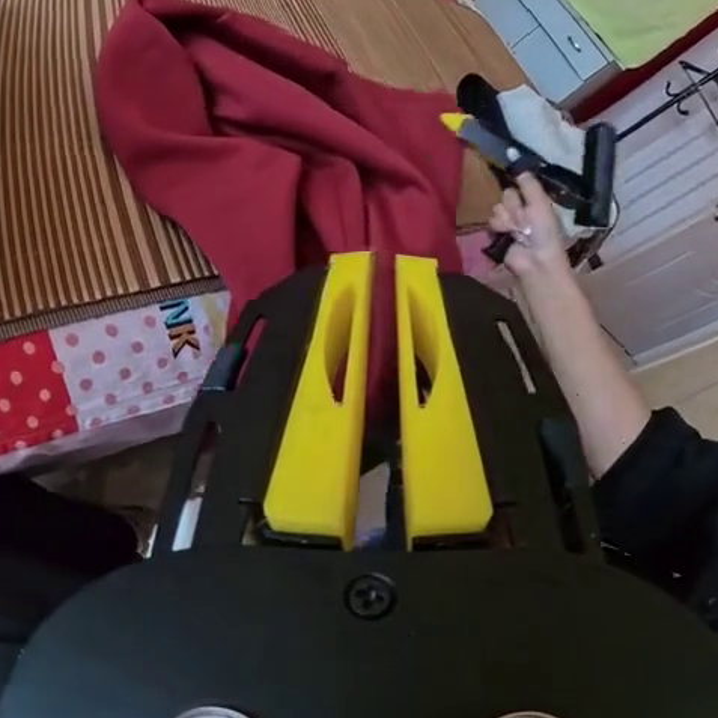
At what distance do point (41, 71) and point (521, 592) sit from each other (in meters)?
0.479

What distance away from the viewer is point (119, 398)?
29.5 cm

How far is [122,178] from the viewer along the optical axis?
306mm

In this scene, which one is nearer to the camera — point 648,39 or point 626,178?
point 648,39

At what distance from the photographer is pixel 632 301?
88.47 inches

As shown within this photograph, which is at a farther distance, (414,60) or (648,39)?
(648,39)

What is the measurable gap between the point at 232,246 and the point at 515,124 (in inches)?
26.85

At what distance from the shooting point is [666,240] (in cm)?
190.9

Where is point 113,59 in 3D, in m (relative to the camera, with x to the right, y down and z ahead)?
(-0.227, -0.249, 0.278)

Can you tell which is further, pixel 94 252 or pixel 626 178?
pixel 626 178

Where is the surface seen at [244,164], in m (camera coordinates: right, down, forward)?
(-0.099, -0.158, 0.325)

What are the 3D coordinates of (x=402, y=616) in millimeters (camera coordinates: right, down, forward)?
(5, 34, 52)

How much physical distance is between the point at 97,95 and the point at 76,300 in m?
0.188

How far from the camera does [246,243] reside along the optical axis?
318mm

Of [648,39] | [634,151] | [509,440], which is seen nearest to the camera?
[509,440]

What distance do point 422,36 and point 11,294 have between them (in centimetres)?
96.5

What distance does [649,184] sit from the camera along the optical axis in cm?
202.4

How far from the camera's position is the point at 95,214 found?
286 millimetres

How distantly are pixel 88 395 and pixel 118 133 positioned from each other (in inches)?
8.23

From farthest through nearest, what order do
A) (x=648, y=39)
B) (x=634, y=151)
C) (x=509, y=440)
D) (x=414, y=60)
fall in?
1. (x=634, y=151)
2. (x=648, y=39)
3. (x=414, y=60)
4. (x=509, y=440)

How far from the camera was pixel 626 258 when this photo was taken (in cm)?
211.5

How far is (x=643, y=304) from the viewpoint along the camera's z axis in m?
2.221

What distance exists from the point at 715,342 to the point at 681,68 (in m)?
1.553
